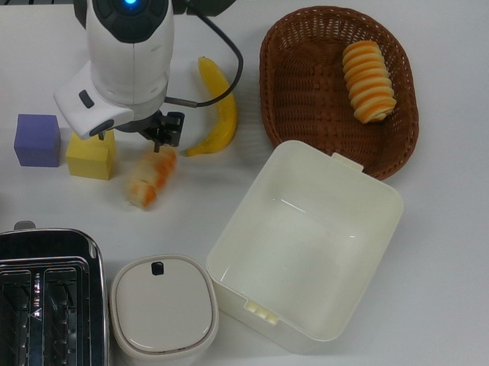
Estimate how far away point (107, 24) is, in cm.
52.3
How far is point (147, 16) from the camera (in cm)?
52.3
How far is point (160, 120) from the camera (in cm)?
76.5
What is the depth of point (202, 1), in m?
0.60
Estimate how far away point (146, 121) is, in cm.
71.6
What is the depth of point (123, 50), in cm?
53.6
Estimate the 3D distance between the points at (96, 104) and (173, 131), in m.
0.14
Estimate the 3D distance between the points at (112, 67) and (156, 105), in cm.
11.5
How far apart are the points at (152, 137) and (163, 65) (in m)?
0.21
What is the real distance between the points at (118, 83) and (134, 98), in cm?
4.0
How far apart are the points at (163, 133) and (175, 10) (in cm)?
22.1
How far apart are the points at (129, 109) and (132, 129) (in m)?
0.07
